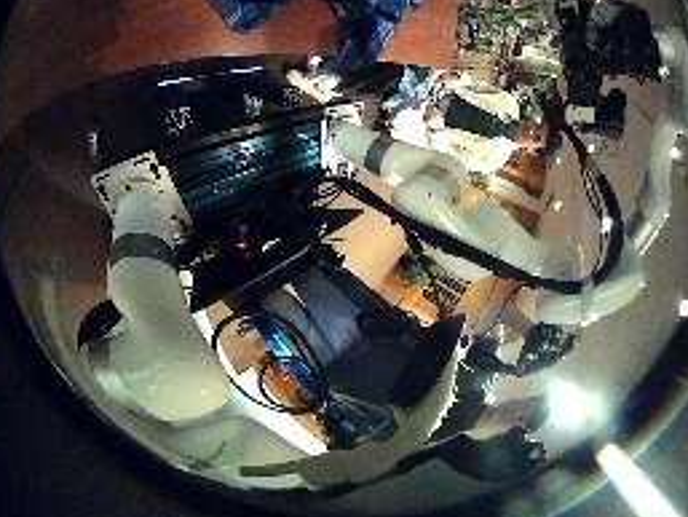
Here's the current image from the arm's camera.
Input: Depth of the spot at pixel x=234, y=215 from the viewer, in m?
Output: approximately 0.411 m
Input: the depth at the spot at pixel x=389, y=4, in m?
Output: approximately 0.171 m
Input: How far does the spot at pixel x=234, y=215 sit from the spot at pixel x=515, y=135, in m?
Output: approximately 1.238 m
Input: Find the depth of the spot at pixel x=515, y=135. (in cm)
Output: approximately 69.0 cm
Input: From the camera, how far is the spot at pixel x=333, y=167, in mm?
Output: approximately 484 mm
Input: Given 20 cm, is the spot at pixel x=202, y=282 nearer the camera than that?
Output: no
